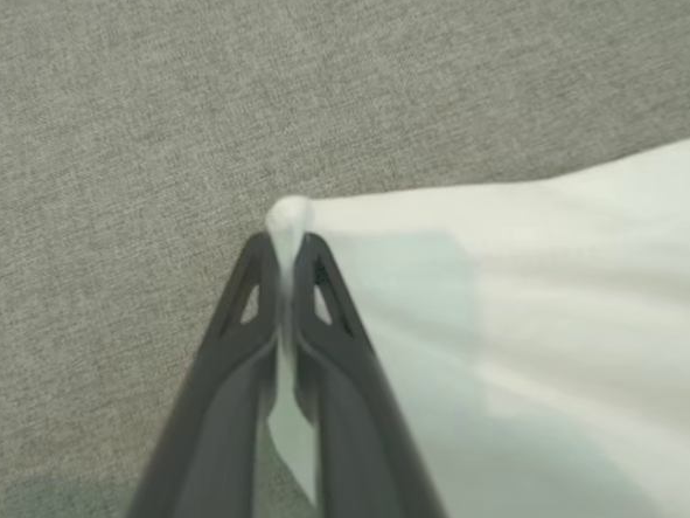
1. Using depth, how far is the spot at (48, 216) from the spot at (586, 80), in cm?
My estimate is 15.6 centimeters.
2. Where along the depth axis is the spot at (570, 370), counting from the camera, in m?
Looks like 0.147 meters.
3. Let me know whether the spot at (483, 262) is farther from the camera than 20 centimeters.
No.
